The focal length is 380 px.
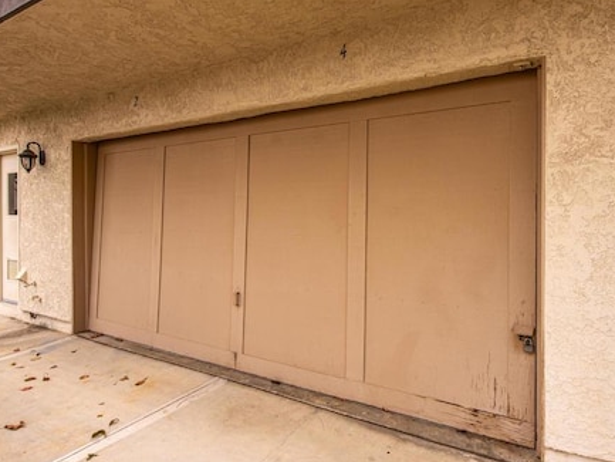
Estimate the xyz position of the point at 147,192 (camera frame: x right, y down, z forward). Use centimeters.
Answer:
(-169, -43, 429)

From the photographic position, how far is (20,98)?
14.7ft

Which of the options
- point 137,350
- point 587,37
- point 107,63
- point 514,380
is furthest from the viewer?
point 137,350

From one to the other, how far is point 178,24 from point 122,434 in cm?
271

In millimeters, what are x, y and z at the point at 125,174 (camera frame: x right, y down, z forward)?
(-2010, -655, 4504)

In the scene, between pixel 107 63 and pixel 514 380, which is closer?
pixel 514 380

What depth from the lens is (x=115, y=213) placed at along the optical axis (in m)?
4.60

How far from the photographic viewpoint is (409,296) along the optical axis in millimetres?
2632

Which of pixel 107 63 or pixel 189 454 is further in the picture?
pixel 107 63

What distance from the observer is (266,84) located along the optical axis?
3010mm

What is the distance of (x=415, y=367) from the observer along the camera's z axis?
262 cm

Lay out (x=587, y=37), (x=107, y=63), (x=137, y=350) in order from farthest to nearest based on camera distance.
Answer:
(x=137, y=350), (x=107, y=63), (x=587, y=37)

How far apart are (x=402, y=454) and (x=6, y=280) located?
5.90m

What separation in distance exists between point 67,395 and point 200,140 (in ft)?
7.81

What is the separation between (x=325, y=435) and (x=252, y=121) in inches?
100

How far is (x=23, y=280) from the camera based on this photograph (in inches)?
206

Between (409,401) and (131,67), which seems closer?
(409,401)

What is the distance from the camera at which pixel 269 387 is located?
3214 millimetres

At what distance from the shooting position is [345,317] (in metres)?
2.92

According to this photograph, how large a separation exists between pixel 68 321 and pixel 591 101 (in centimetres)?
540

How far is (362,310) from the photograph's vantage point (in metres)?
2.83

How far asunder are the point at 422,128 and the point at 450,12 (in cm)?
73

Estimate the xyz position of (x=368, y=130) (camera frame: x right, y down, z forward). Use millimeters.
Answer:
(470, -760, 2785)
